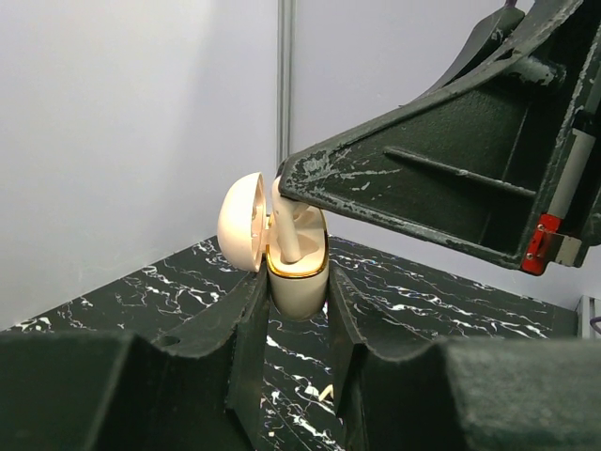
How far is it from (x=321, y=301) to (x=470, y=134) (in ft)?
0.254

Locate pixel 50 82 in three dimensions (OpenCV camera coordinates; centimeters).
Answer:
(-36.5, -21.3, 52.4)

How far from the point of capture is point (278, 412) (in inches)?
17.89

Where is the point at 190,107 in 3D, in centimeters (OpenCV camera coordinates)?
(-22.4, -24.4, 73.2)

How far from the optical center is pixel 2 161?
1.656ft

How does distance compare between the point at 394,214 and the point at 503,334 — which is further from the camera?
the point at 503,334

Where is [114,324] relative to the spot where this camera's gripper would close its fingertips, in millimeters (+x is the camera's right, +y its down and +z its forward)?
(-302, 135, 439)

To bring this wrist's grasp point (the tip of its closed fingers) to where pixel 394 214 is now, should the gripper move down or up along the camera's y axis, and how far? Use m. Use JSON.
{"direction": "up", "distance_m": 0.024}

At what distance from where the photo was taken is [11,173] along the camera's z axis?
518 mm

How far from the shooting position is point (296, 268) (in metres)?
0.128

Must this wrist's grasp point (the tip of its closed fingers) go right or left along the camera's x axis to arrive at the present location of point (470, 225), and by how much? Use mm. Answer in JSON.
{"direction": "right", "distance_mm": 60}

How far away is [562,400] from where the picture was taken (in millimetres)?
31

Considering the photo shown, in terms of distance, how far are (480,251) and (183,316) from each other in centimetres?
57.8

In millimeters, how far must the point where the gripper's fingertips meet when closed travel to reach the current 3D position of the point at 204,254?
692

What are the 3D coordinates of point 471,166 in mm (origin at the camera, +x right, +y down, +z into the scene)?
(57, -21, 122)

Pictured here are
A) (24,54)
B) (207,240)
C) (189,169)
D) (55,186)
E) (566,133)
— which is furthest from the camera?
(207,240)

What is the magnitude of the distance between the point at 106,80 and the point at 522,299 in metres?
0.833

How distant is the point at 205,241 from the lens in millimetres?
868

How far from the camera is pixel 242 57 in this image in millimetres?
807

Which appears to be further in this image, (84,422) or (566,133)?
(566,133)

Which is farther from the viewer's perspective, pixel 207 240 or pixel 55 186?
pixel 207 240

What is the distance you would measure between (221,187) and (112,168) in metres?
0.270

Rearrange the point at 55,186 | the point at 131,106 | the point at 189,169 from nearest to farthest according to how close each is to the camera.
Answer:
the point at 55,186, the point at 131,106, the point at 189,169

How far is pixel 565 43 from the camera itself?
0.379 feet

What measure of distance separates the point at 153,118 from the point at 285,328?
45.0 cm

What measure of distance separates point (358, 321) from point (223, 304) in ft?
0.122

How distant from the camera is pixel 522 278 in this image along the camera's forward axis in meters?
0.745
